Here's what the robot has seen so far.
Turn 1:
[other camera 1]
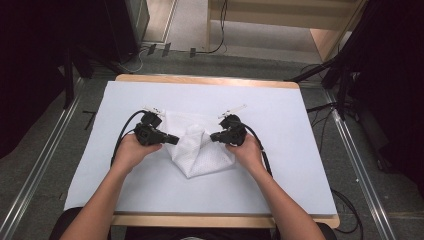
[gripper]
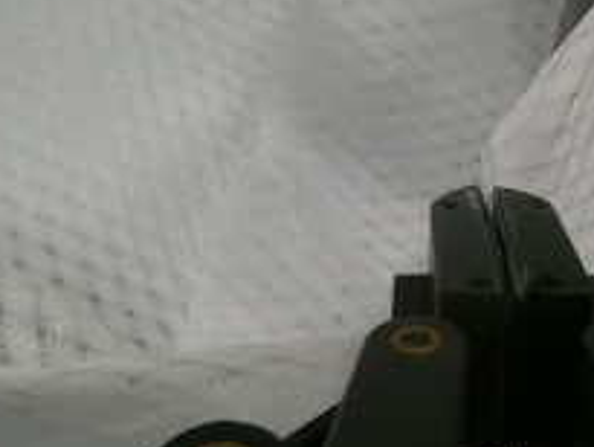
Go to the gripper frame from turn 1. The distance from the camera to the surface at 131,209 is 15 centimeters.
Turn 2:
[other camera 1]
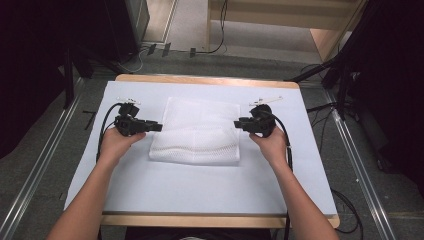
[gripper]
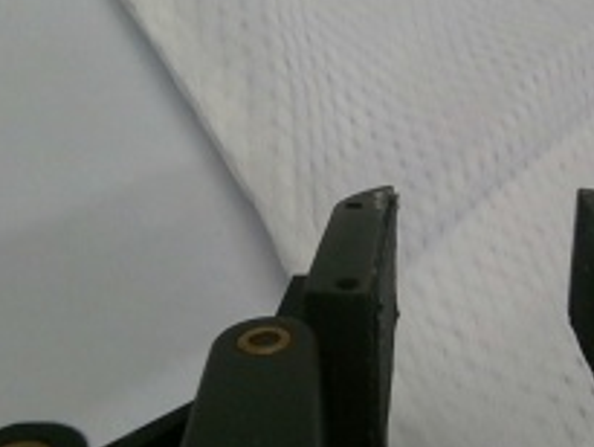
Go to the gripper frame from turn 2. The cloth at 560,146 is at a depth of 19 centimeters.
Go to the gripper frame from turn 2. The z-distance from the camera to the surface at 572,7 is 22 centimeters.
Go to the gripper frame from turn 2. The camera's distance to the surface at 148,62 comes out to 17 centimeters.
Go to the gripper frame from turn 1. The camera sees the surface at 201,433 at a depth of 7 centimeters.
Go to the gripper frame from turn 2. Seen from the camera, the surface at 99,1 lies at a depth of 17 centimeters.
